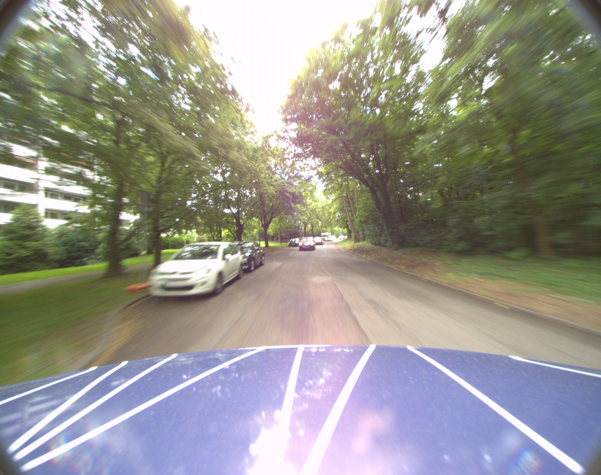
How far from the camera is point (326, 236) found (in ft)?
244

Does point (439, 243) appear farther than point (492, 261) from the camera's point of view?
Yes

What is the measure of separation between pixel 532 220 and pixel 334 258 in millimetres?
12022

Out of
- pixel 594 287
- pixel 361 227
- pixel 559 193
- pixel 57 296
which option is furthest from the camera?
pixel 361 227

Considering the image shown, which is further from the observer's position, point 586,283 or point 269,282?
point 269,282

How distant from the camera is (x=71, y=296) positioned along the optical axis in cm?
641

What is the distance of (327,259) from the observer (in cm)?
1660

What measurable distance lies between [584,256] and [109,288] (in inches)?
619

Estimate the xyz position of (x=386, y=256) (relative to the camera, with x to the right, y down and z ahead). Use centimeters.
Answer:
(562, 112, 1399)

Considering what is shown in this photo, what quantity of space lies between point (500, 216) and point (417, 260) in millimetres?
4604

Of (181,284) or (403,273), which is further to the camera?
(403,273)

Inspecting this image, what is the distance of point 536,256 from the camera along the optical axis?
6.75m

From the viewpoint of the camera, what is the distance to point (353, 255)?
19064 mm

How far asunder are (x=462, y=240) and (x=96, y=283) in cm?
1688

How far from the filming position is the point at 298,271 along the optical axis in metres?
11.0

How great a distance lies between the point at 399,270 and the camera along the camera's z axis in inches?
399

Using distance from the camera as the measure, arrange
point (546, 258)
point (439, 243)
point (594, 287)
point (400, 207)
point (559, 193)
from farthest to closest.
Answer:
point (400, 207), point (439, 243), point (546, 258), point (559, 193), point (594, 287)

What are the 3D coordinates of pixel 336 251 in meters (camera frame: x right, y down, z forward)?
(4.11, 1.35, 24.92)

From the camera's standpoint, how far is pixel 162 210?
36.6ft

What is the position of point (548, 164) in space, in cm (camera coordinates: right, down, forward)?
(638, -195, 545)

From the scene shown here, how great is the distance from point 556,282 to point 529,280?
0.45 meters

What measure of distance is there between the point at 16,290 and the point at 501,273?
1817 cm

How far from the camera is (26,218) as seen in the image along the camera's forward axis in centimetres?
1701
